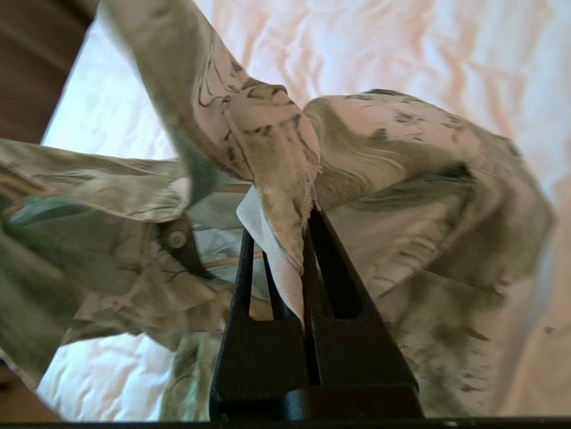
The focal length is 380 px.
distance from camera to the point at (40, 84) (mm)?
Estimated at 1387 mm.
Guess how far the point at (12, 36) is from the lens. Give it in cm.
126.6 cm.
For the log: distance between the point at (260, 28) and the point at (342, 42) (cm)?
approx 15.2 cm
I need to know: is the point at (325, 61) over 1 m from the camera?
No.
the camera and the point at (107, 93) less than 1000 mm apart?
Yes.
